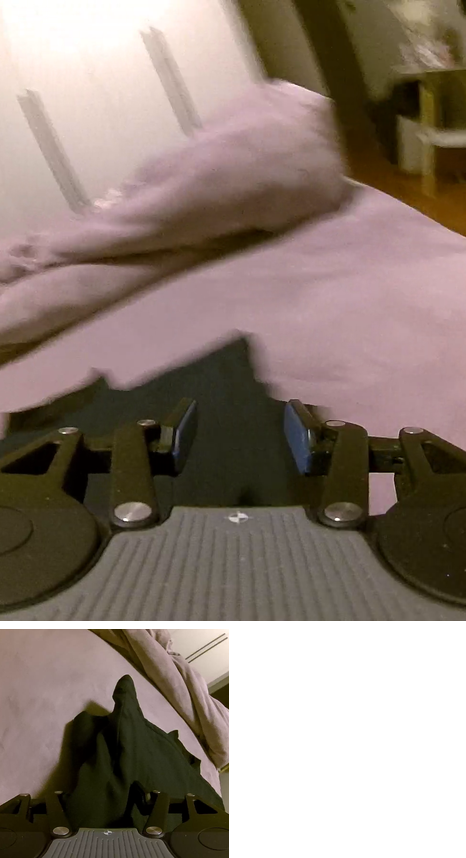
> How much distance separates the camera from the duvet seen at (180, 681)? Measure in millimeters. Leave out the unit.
564
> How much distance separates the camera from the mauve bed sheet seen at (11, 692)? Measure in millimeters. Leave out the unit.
176
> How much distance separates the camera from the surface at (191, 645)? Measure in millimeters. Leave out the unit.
1492
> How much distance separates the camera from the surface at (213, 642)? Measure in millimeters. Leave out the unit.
1345
